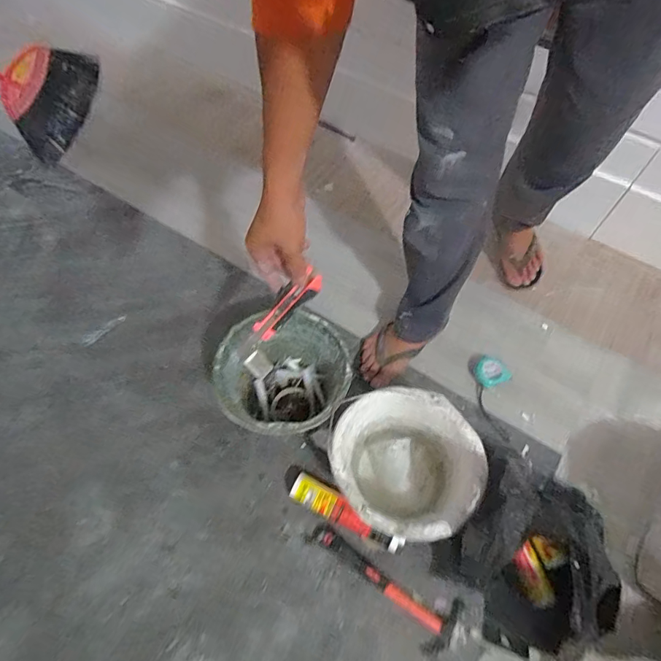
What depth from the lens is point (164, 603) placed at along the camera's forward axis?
2.511 feet

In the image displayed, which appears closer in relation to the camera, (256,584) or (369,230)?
(256,584)

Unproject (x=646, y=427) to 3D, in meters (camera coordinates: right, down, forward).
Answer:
(0.680, 0.208, 0.954)

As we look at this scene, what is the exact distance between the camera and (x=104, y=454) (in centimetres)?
90.8

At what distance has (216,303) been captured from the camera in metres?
1.078

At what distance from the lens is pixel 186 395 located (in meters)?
0.963

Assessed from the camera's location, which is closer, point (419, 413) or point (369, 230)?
point (419, 413)

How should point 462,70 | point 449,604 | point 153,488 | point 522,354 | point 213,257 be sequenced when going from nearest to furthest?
point 462,70, point 449,604, point 153,488, point 522,354, point 213,257

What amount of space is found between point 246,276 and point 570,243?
85.5 cm

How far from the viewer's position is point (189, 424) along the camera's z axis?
3.048 ft

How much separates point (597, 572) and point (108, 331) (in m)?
1.033

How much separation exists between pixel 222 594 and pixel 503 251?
96.1 cm

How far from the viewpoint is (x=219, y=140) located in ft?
4.804

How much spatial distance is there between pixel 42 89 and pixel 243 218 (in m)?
0.649

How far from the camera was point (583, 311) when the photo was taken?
1100 millimetres

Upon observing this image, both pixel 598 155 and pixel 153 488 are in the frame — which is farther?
pixel 153 488

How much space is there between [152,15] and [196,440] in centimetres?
141.0

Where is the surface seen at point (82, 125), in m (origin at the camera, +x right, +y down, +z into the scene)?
(-0.722, -0.597, 1.290)

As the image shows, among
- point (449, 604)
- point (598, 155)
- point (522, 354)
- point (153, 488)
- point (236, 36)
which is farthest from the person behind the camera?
point (236, 36)

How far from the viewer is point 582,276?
114.8 centimetres

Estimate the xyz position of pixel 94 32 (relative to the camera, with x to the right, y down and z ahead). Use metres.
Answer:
(-0.720, -0.909, 1.350)

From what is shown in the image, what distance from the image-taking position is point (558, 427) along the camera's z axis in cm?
95.0

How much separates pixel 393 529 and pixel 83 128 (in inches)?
53.47
